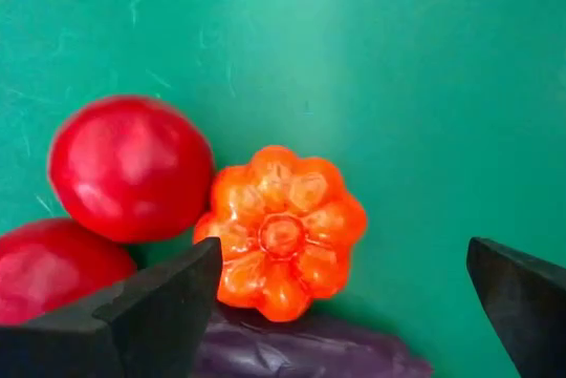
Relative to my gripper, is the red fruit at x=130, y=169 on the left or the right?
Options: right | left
left
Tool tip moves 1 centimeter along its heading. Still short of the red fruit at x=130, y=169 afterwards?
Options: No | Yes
Yes
